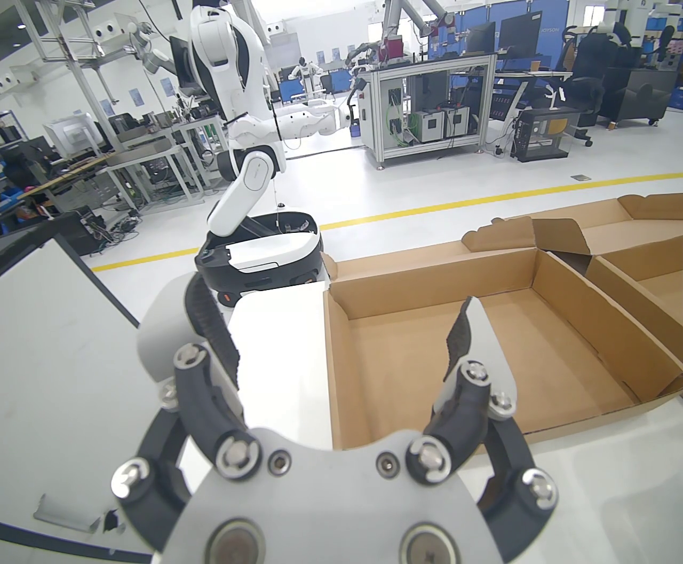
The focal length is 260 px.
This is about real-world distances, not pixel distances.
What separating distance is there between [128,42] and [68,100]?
1.549m

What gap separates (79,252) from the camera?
2.600 meters

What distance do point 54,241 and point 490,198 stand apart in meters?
2.462

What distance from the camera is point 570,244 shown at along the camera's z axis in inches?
14.09

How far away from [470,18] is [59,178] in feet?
16.224

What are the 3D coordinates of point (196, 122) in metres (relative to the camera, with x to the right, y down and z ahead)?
(-1.683, -2.007, 3.019)

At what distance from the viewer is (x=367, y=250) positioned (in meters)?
1.789

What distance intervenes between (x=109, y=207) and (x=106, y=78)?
7.774 ft

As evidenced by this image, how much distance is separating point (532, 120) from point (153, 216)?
14.002ft

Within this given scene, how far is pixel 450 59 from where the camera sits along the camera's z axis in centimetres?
242.1

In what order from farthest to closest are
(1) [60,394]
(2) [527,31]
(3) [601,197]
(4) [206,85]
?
(2) [527,31]
(3) [601,197]
(4) [206,85]
(1) [60,394]

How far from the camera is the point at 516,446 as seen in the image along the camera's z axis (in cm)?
6.9

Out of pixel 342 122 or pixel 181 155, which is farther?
pixel 181 155

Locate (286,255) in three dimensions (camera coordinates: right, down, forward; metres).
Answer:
(-0.241, -0.160, 1.329)

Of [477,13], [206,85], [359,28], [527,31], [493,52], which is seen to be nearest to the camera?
[206,85]

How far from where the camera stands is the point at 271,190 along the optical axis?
2.926 metres

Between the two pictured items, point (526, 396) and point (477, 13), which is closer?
point (526, 396)

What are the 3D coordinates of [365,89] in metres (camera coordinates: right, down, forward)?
(0.348, -2.108, 2.663)

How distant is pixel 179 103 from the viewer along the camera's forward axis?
136.02 inches

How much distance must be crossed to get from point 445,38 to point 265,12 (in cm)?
337.1

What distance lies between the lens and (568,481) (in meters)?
0.206

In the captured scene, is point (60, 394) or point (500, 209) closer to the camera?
point (60, 394)

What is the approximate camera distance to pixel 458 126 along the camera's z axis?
109.11 inches
